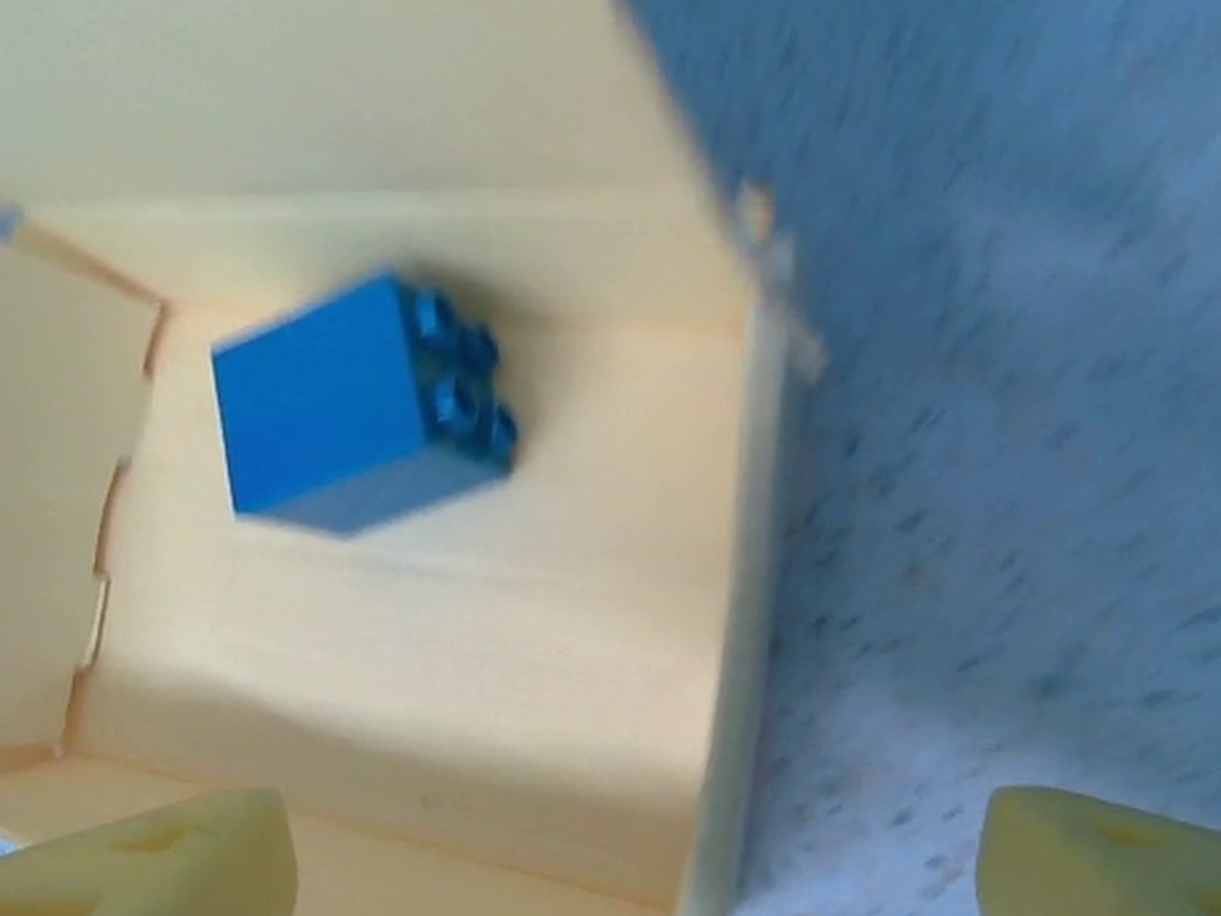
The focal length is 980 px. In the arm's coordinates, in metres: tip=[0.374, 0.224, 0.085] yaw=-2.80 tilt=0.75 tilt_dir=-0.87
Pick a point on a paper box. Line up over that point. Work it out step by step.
Paper box: pixel (246, 86)
Going straight down, the gripper lands at: (771, 782)
Gap right in the image: about -0.047 m
Gap up in the image: about 0.087 m
Image right, in the arm's axes = (cos(yaw), sin(yaw)) = (cos(-2.80), sin(-2.80)) = (-0.942, -0.335)
Image up, in the arm's axes = (-sin(yaw), cos(yaw)) = (0.335, -0.942)
Move = gap right * image right + gap up * image up = -0.047 * (-0.942, -0.335) + 0.087 * (0.335, -0.942) = (0.073, -0.066) m
Goal = tip + move = (0.374, 0.224) + (0.073, -0.066) = (0.447, 0.158) m
Distance to move = sqrt(0.073^2 + (-0.066)^2) = 0.098 m
Already lined up (within 0.02 m)? 0.098 >= 0.02, so no
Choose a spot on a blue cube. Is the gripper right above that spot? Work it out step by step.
Blue cube: pixel (361, 414)
Going straight down, the gripper lands at: (771, 782)
Gap right in the image: about -0.059 m
Gap up in the image: about 0.059 m
Image right, in the arm's axes = (cos(yaw), sin(yaw)) = (cos(-2.80), sin(-2.80)) = (-0.942, -0.335)
Image up, in the arm's axes = (-sin(yaw), cos(yaw)) = (0.335, -0.942)
Move = gap right * image right + gap up * image up = -0.059 * (-0.942, -0.335) + 0.059 * (0.335, -0.942) = (0.075, -0.036) m
Goal = tip + move = (0.374, 0.224) + (0.075, -0.036) = (0.449, 0.188) m
Distance to move = sqrt(0.075^2 + (-0.036)^2) = 0.083 m
Lined up (within 0.02 m)? 0.083 >= 0.02, so no
